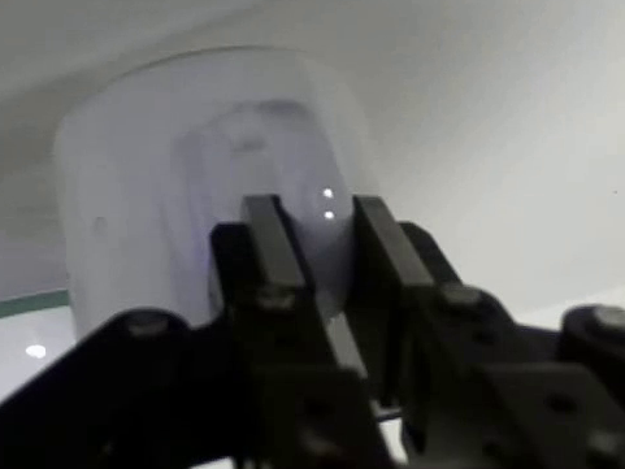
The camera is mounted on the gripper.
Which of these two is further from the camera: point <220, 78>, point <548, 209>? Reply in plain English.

Point <548, 209>, by depth.

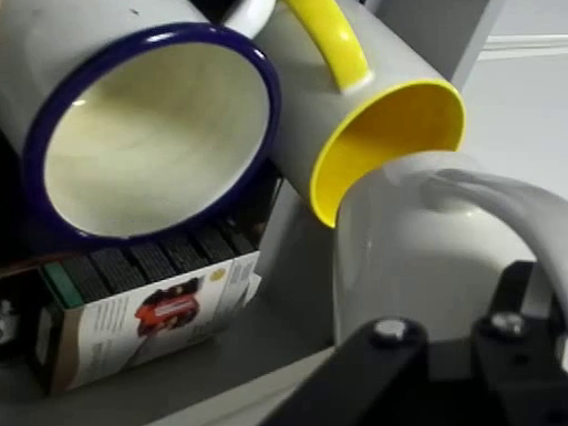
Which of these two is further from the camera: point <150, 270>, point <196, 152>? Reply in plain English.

Point <150, 270>, by depth.

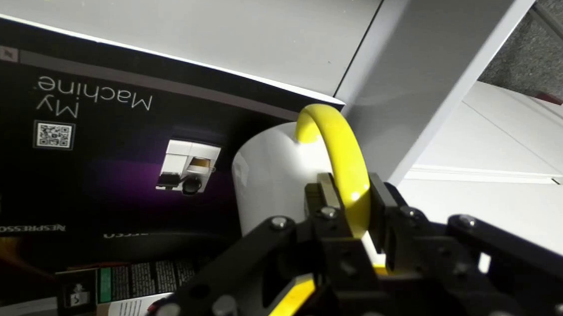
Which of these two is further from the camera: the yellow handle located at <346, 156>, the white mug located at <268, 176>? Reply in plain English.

The white mug, by depth.

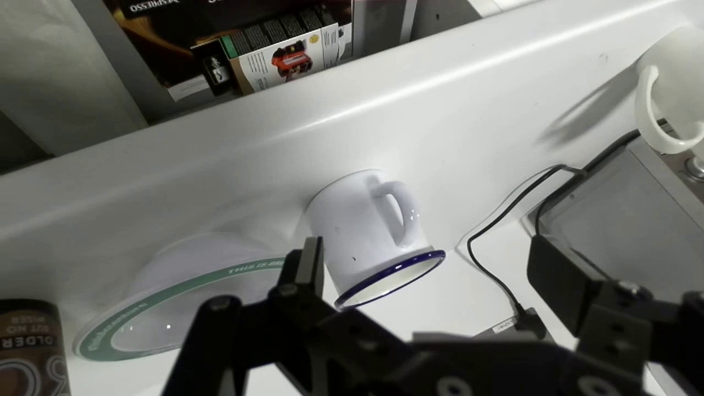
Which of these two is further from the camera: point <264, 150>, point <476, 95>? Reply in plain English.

Point <476, 95>, by depth.

